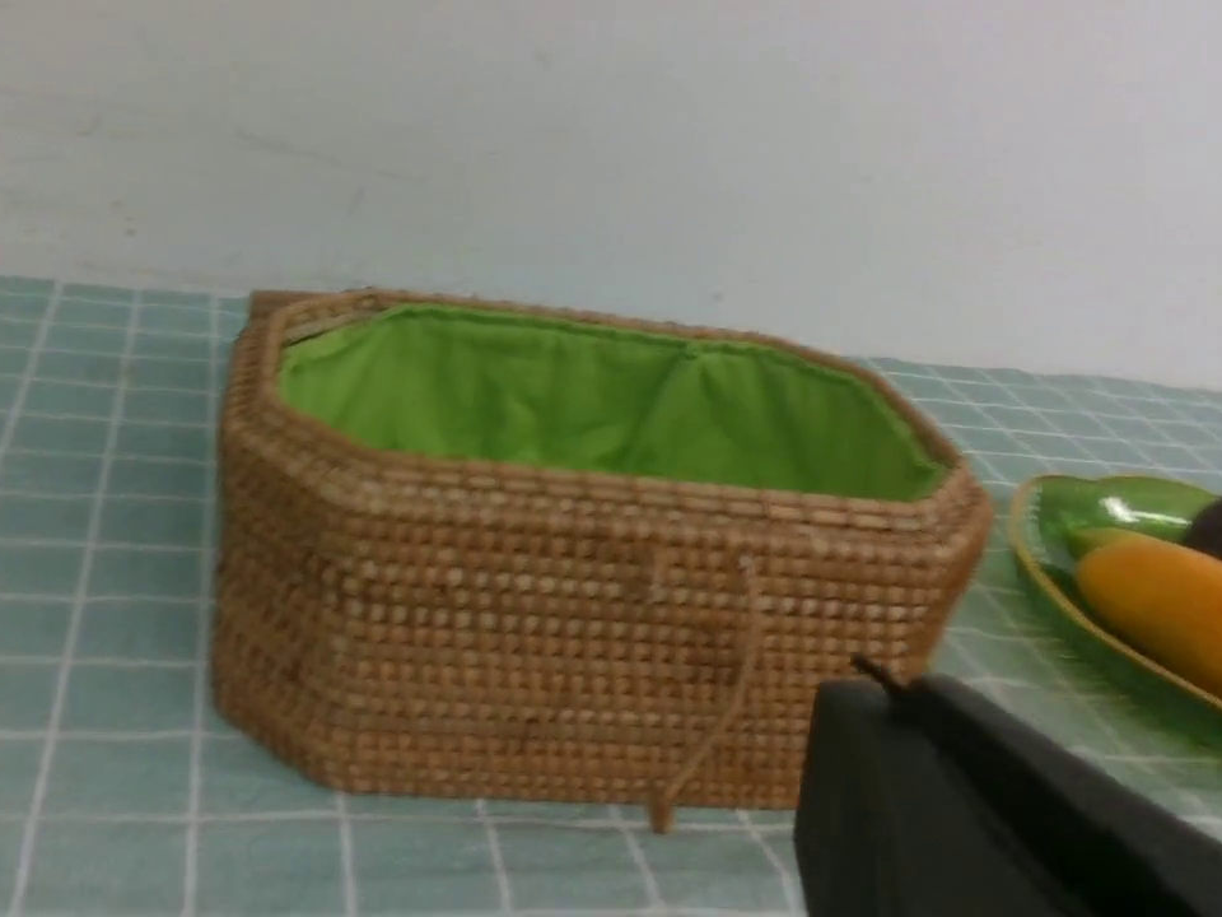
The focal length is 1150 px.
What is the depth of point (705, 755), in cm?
37.6
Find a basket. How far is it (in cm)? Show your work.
Position in the image: (549, 600)
Endpoints: (222, 522), (949, 611)
Apparent size = sqrt((949 - 222)^2 + (611 - 522)^2) = 732 px
Physical size: about 23.4 cm
Distance from the camera = focal length * physical size / apparent size = 1150 * 23.4 / 732 = 36.8 cm
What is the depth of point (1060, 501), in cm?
62.0
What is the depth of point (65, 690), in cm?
41.8
